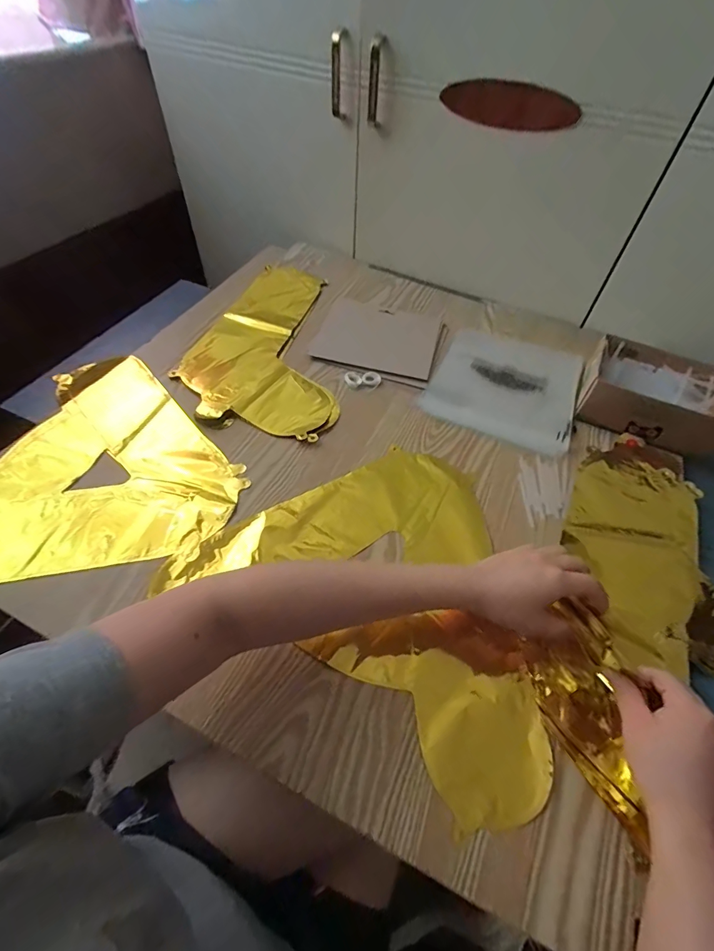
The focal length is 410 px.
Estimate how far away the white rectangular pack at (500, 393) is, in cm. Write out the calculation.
Opposite edges: (428, 383), (573, 422)
True size ~ 23.0 cm
Size in the image = sqrt((573 - 428)**2 + (422 - 383)**2) = 150 px
Distance = focal length * true size / size in the image = 410 * 23.0 / 150 = 62.9 cm
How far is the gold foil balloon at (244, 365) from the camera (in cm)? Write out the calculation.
Opposite edges: (279, 265), (279, 437)
True size ~ 27.7 cm
Size in the image = 437 - 265 = 172 px
Distance = focal length * true size / size in the image = 410 * 27.7 / 172 = 66.0 cm
